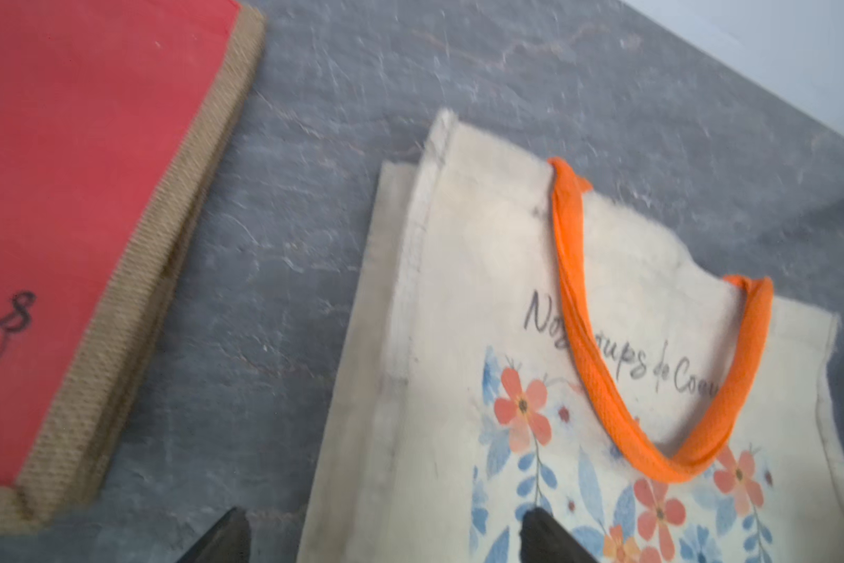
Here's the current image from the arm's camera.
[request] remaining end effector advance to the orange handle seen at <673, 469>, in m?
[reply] 0.077 metres.
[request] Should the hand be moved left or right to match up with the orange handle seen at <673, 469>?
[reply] Right.
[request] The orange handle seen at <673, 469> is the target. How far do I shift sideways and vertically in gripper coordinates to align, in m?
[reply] 0.159 metres right and 0.070 metres down.
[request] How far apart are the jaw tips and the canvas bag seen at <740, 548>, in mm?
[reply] 256 millimetres.
